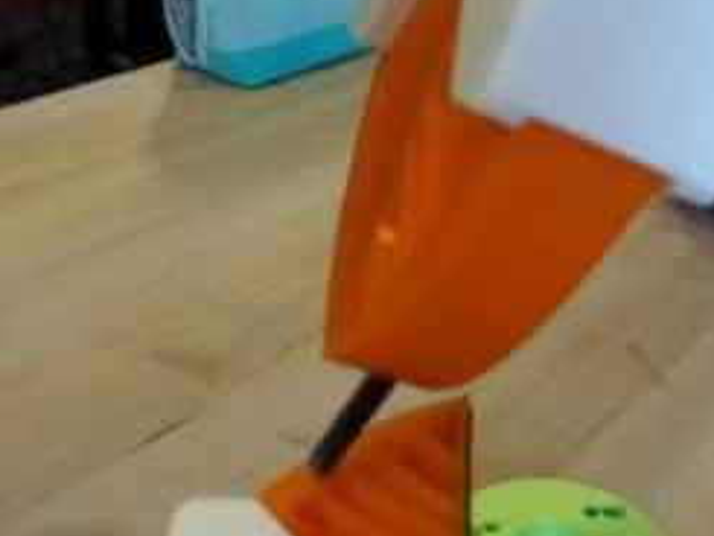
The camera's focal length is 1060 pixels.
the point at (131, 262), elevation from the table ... 0.000 meters
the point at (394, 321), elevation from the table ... 0.207 meters
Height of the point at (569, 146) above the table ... 0.238 meters
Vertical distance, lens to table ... 0.285 meters
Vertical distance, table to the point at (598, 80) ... 0.247 meters
